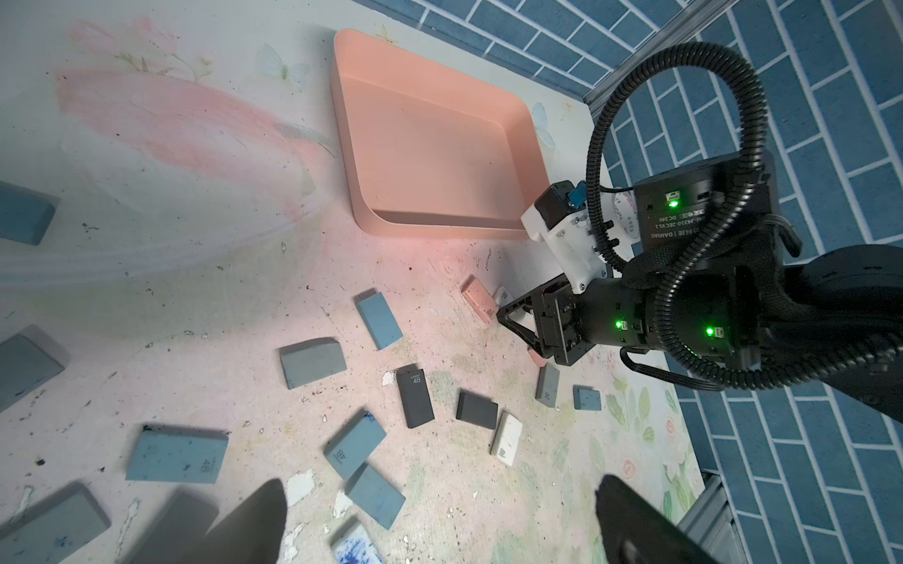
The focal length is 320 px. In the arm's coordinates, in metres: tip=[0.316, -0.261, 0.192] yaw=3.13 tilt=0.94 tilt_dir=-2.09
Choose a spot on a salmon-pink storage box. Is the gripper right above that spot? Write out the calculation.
Salmon-pink storage box: pixel (429, 145)
Going straight down, the gripper lands at: (308, 440)
Offset right in the picture ~ 0.098 m
Offset up in the picture ~ 0.299 m
Picture right, in the arm's axes = (cos(yaw), sin(yaw)) = (cos(3.13), sin(3.13)) = (-1.000, 0.012)
Picture up, in the arm's axes = (-sin(yaw), cos(yaw)) = (-0.012, -1.000)
Move = offset right * picture right + offset up * picture up = 0.098 * (-1.000, 0.012) + 0.299 * (-0.012, -1.000) = (-0.102, -0.298) m
Goal = tip + move = (0.316, -0.261) + (-0.102, -0.298) = (0.214, -0.559) m
Length of the move = sqrt((-0.102)**2 + (-0.298)**2) = 0.315 m
Lined up (within 0.02 m)? 0.315 >= 0.02, so no
